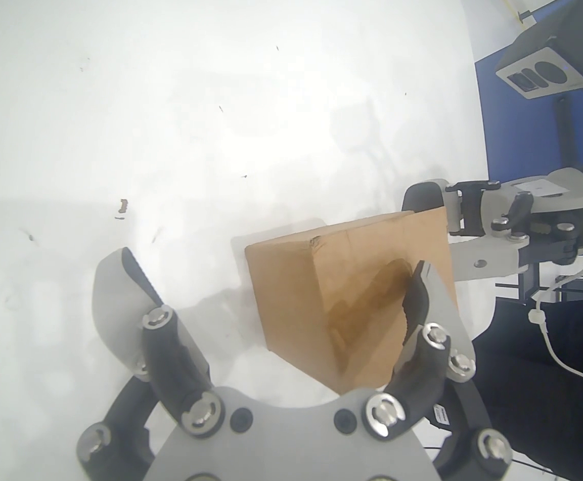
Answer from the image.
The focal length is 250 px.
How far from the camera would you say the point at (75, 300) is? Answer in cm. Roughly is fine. 12
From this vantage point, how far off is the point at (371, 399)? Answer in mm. 58
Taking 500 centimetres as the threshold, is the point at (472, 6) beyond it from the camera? No.
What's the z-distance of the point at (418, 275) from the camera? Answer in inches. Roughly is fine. 4
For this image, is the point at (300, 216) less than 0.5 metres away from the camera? Yes.
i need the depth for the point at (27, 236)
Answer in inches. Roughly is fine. 4
